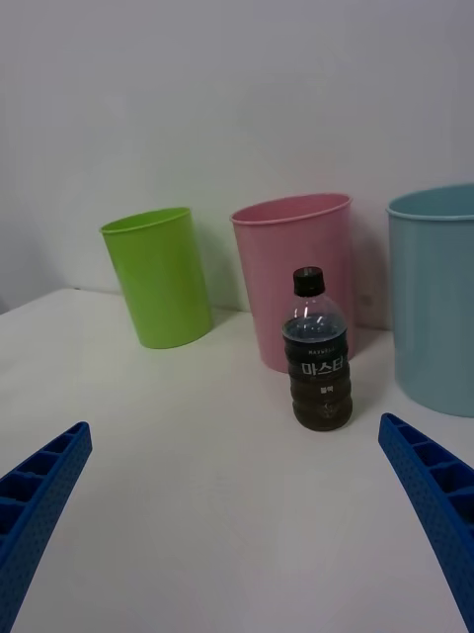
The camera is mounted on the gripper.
Prompt: PET bottle visible? (yes/no)
Response: yes

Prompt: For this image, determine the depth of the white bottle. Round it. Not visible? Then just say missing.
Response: missing

Prompt: how far pixel x=330, y=322 from the lime green bin @ x=159, y=278
Round it. Not visible? Then just say missing.
Response: around 34 cm

Prompt: Locate a light blue bin with one point. Not visible? Then just say missing.
Response: x=434, y=298

